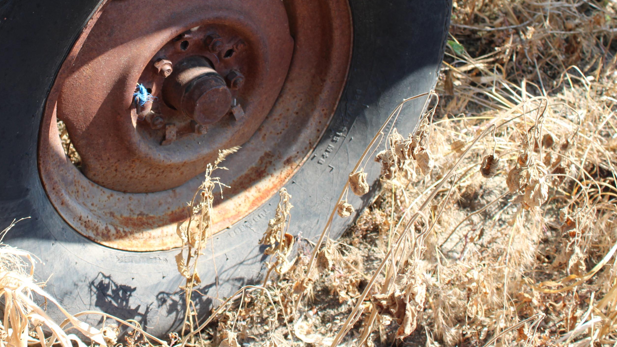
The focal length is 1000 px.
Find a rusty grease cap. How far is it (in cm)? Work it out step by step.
Position in the image: (198, 91)
Opposite edges: (174, 67), (223, 115)
Size in the image = sqrt((223 - 174)^2 + (115 - 67)^2) = 69 px
True size ≈ 7.8 cm
Distance from the camera = focal length * true size / size in the image = 1000 * 7.8 / 69 = 113.0 cm
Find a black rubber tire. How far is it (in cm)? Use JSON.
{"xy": [47, 3], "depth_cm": 91.6}
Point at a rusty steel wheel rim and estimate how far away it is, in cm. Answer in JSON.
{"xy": [199, 87], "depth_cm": 112.4}
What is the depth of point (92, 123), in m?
1.11
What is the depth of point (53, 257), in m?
1.08
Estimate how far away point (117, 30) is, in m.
1.07
